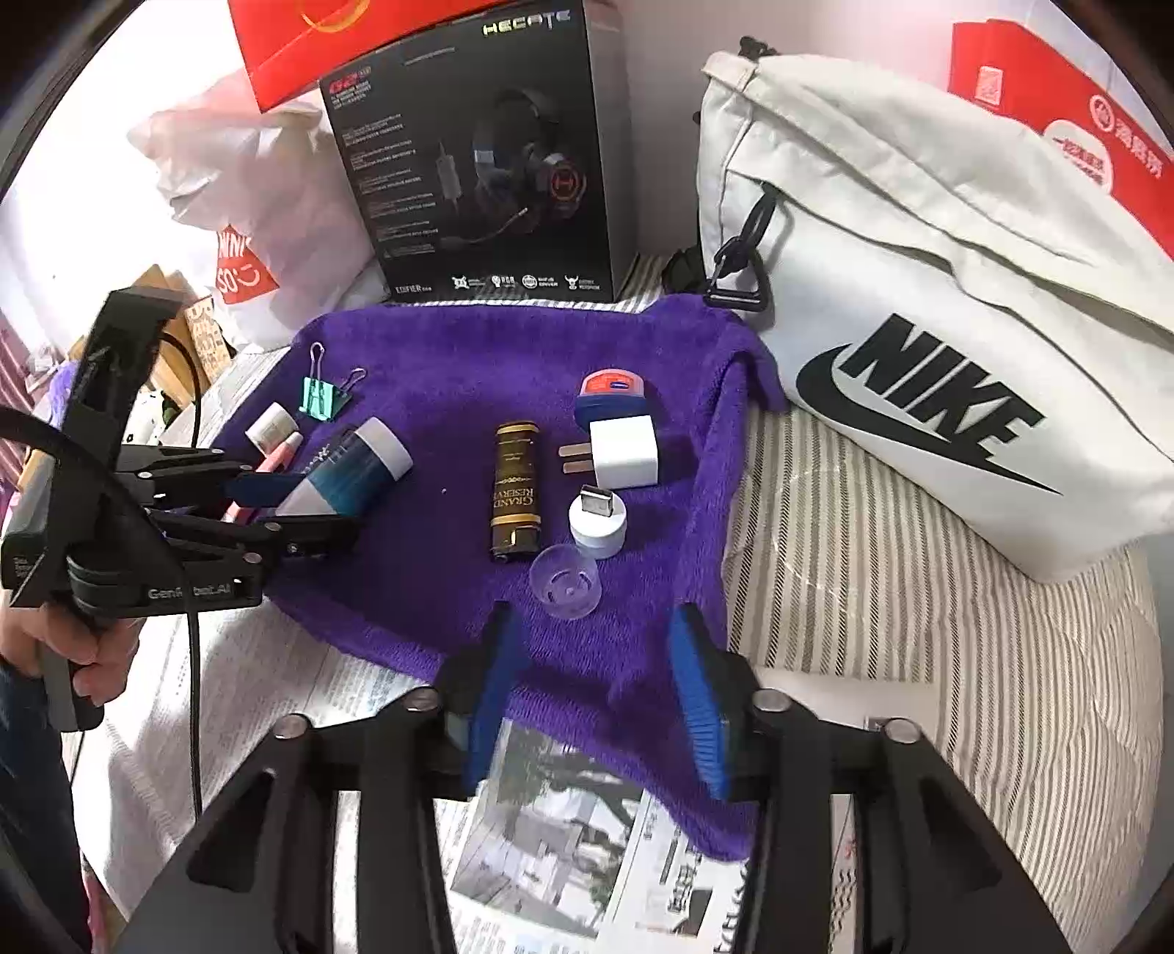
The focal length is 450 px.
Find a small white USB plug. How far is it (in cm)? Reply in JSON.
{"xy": [597, 516], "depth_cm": 17.9}
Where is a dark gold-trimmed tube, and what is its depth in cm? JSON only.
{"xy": [516, 491], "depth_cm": 20.6}
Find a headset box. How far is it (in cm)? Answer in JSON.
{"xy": [483, 155], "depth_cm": 23.0}
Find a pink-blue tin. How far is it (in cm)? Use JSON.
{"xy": [614, 394], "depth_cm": 22.0}
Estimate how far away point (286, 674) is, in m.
0.177
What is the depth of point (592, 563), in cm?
19.3
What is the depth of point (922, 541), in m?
0.184
